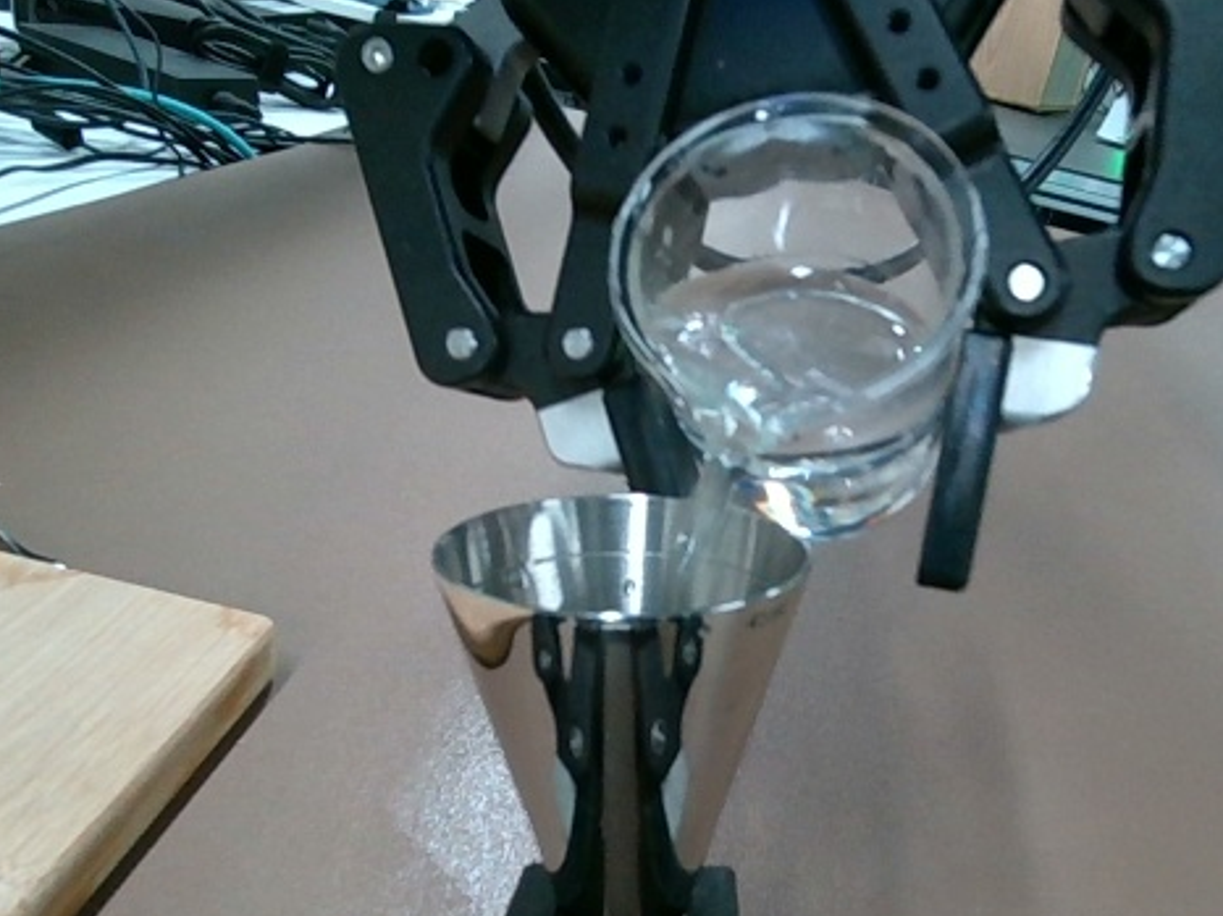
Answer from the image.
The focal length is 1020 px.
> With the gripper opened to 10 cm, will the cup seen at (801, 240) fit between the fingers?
yes
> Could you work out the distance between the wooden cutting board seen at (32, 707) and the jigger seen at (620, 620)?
~18.1 cm
